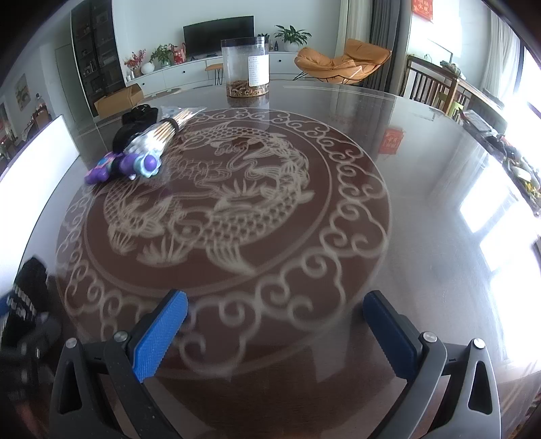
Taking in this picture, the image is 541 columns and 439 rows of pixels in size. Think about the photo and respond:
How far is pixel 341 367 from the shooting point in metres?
0.090

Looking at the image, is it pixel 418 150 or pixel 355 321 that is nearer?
pixel 355 321

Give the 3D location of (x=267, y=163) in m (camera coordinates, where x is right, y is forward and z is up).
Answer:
(-0.006, 0.188, 0.064)

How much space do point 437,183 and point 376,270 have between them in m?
0.158

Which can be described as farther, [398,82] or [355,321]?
[398,82]

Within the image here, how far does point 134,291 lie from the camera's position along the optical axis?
0.370ft

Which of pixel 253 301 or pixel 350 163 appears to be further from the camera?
pixel 350 163

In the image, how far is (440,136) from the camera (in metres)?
0.272

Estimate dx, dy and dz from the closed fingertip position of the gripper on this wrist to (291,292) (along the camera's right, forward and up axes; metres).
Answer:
(0.009, -0.013, 0.001)

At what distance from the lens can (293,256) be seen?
0.428 feet

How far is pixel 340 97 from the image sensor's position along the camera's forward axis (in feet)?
1.072

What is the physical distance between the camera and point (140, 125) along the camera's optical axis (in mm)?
201

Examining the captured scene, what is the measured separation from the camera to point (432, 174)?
19.1 centimetres

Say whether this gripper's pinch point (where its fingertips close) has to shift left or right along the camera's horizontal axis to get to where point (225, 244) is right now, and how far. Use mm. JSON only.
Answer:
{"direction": "left", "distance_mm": 33}

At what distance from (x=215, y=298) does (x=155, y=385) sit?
0.068 m

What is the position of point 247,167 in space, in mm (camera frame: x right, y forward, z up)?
(-25, 184, 59)

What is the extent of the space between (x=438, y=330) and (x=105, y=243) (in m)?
0.261

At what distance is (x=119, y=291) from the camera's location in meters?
0.111

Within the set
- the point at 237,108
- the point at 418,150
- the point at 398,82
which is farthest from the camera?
the point at 398,82

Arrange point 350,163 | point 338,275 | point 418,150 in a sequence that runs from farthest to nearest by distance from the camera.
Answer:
point 418,150 → point 350,163 → point 338,275

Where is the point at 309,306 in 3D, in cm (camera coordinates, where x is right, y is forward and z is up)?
(2.0, 11.1, -4.2)

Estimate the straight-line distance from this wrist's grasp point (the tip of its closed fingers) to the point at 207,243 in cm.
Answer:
5.5

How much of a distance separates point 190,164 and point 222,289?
136 millimetres

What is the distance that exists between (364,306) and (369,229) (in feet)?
0.200

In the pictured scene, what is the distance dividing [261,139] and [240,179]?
0.072 m

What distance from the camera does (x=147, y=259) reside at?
0.419ft

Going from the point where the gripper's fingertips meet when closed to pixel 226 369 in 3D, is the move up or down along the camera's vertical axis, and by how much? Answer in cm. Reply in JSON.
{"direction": "down", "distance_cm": 3.6}
